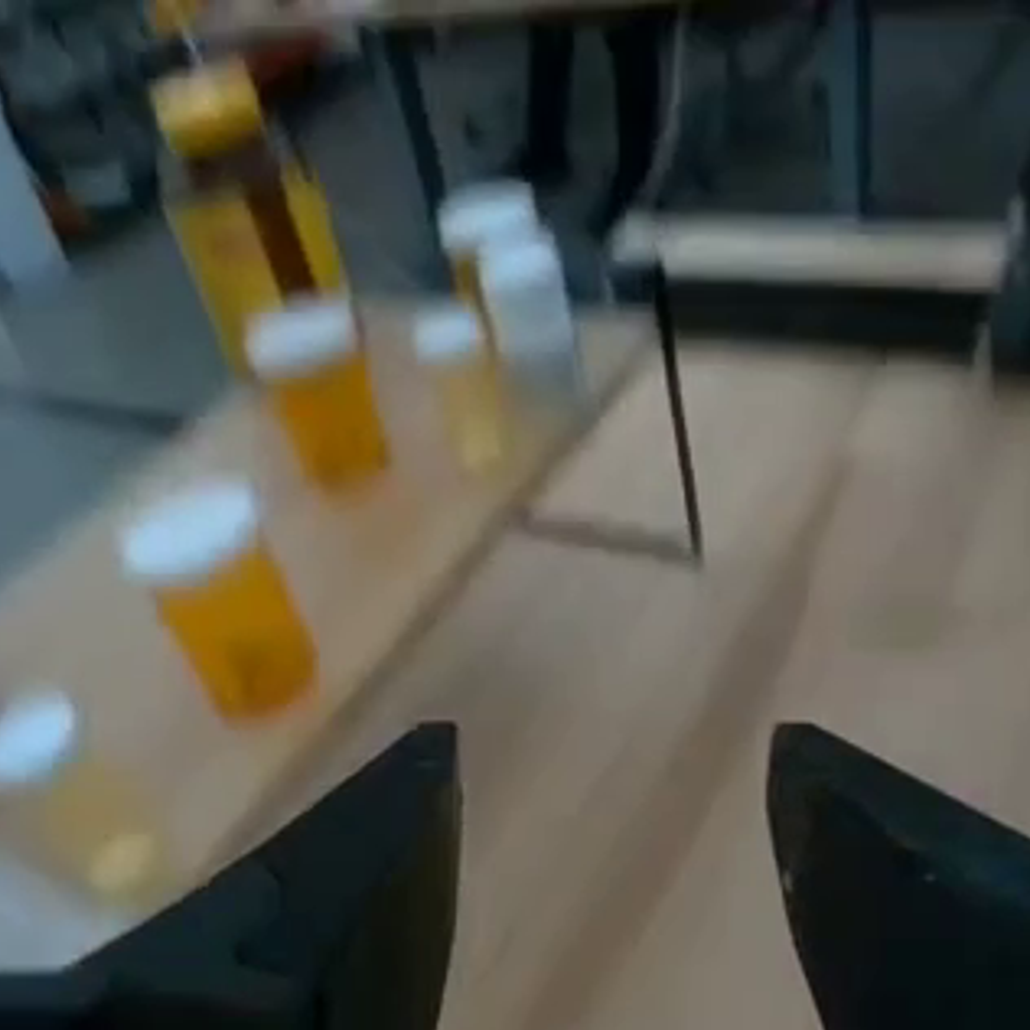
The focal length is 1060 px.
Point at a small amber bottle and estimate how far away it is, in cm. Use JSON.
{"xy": [249, 216], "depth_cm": 49.0}
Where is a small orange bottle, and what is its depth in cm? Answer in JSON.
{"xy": [200, 559], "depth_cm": 32.0}
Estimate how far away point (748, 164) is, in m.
3.141
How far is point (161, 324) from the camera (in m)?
3.216
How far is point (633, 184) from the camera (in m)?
2.945
